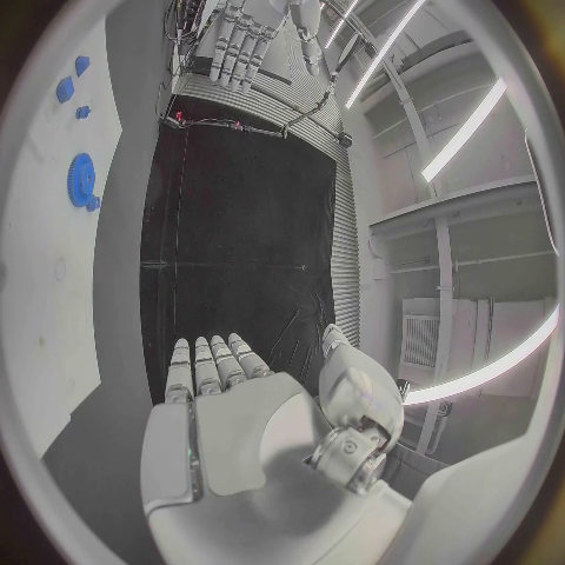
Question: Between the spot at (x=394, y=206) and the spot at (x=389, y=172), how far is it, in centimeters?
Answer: 49.6

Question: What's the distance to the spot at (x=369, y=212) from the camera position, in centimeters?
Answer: 186.9

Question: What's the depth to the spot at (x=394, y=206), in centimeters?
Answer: 184.6

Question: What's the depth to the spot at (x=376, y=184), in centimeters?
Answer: 202.7

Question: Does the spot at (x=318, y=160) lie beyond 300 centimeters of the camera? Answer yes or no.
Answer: no

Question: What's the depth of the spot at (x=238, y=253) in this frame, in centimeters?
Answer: 90.4

